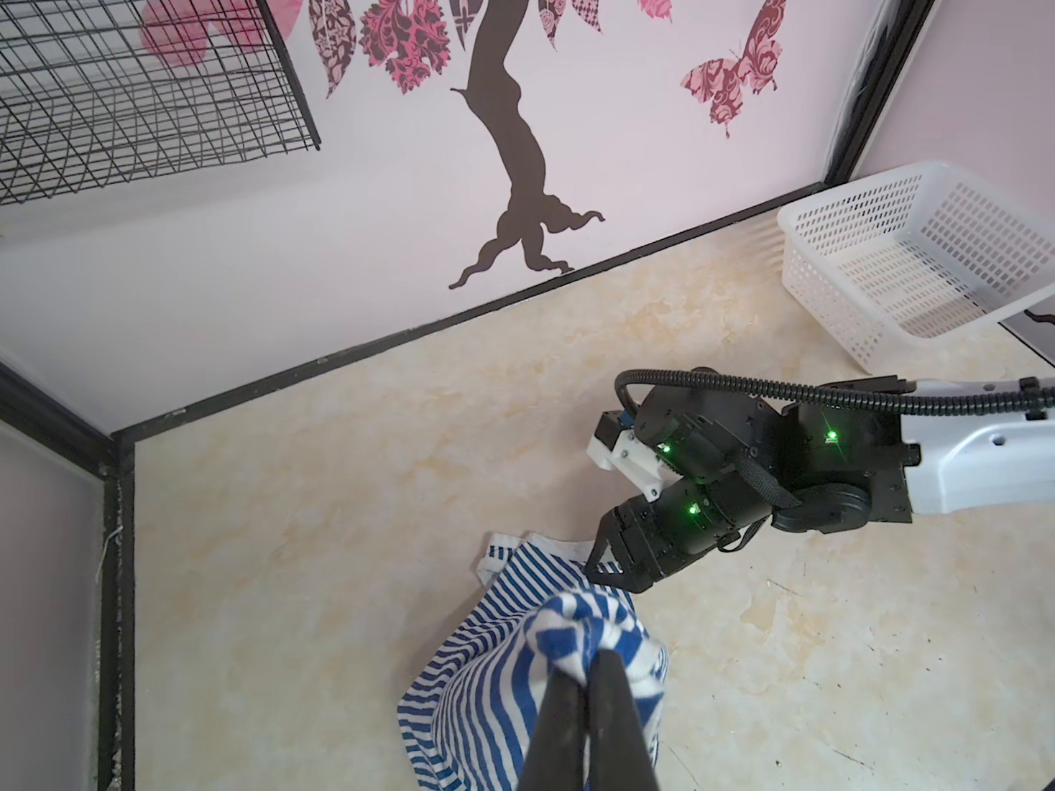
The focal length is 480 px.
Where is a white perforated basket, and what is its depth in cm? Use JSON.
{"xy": [915, 256], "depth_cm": 76.7}
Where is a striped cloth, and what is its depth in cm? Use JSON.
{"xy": [542, 621], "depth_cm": 9.4}
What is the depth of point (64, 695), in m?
0.446
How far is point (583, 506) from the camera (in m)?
0.538
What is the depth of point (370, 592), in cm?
48.5
